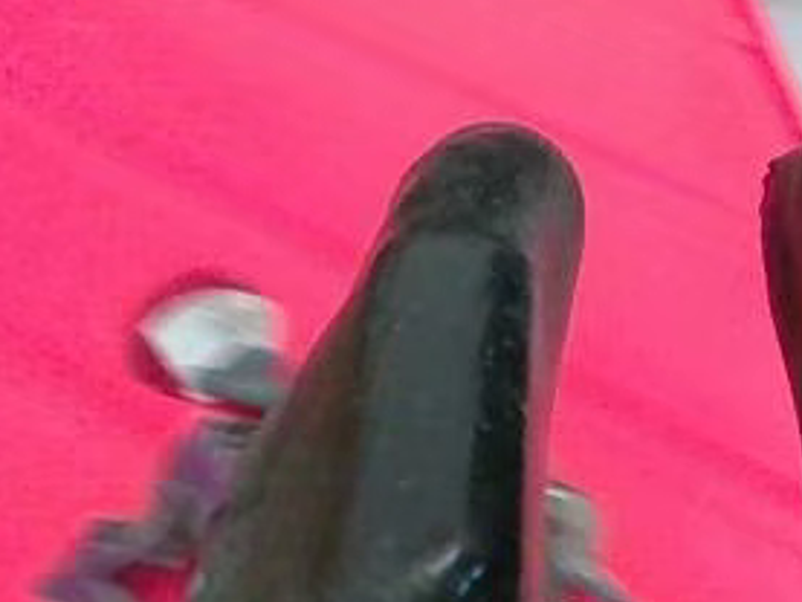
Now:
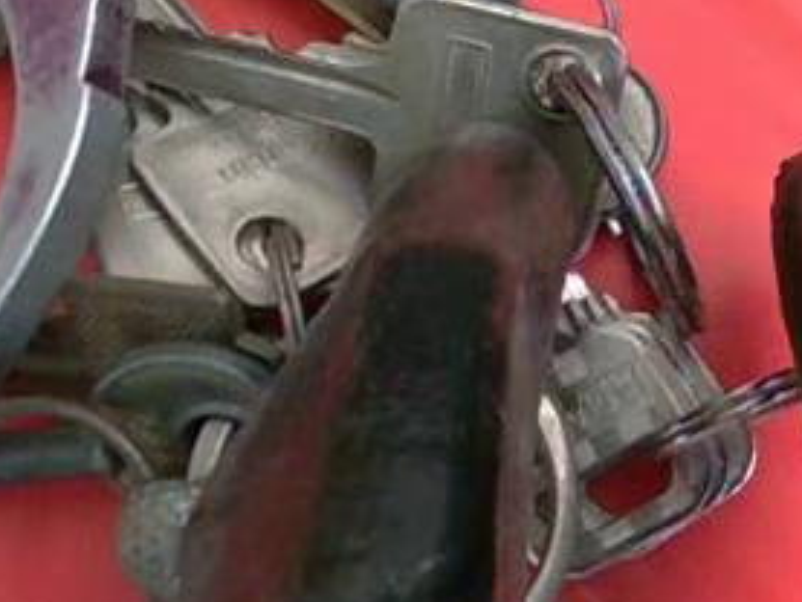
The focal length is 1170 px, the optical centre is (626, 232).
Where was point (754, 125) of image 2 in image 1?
[652, 449]
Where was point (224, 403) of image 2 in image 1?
out of view
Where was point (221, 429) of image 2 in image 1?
out of view
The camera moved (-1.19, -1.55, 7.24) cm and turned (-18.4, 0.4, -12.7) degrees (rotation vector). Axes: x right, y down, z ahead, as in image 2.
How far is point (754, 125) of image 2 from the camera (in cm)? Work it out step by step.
In image 1: (652, 449)
Lens distortion: small
Corrected for the turn = (652, 449) rotated by (18.4, -0.4, 12.7) degrees = (637, 72)
Disparity in x = 637 - 754 = -117 px
Pixels from centre = 637 - 626 = 11 px
Depth = (focal length · move right - pixels from centre · move ahead) / disparity = (1170 · (-1.19) - 11 · 7.24) / (-117) = (-1392.3 - 79.64) / (-117) = -1471.94 / (-117) = 12.6 cm
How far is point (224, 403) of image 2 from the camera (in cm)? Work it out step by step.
In image 1: out of view, so can't triangulate
Estimated depth ≈ 10.2 cm
